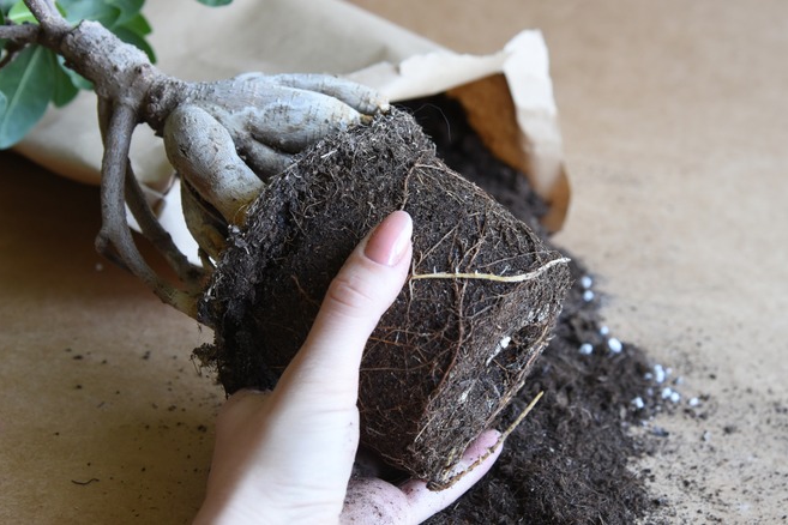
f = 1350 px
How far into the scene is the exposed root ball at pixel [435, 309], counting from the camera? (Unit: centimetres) 37.2 cm.
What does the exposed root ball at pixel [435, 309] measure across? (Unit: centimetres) 9.0 cm.
